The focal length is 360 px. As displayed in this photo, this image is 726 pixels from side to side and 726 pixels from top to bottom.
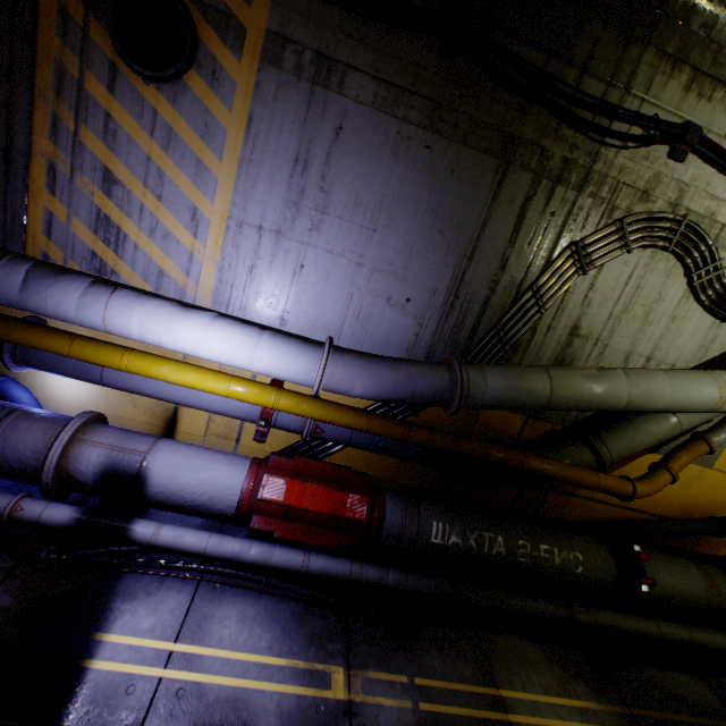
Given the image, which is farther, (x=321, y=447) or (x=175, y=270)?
(x=321, y=447)

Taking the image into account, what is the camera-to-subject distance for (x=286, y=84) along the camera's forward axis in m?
3.87

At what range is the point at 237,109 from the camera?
3.90 m

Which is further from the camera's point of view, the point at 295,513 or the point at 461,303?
the point at 461,303

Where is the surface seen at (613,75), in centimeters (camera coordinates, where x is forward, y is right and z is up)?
(406, 280, 322)

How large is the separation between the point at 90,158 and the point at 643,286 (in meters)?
6.88

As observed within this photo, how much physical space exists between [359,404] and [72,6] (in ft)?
16.9

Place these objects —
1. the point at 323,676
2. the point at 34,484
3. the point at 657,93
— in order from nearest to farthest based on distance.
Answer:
the point at 323,676, the point at 34,484, the point at 657,93

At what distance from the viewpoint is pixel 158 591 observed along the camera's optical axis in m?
3.33

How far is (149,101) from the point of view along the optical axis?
3822mm

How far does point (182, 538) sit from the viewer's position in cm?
359

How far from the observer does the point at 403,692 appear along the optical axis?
319 centimetres

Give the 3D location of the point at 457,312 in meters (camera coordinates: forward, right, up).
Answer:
(4.77, 1.25, 0.66)

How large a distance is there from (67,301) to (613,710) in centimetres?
654

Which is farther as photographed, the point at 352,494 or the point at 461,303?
the point at 461,303

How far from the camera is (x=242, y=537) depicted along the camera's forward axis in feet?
13.7

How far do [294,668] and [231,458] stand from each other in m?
2.07

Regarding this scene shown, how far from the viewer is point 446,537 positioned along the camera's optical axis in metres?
4.36

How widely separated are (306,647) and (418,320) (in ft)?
12.1

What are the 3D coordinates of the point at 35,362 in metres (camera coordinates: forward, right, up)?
(3.85, -3.47, 0.01)

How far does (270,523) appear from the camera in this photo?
13.0 ft

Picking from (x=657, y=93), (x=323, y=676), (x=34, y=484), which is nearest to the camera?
(x=323, y=676)

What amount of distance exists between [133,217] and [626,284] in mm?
6196
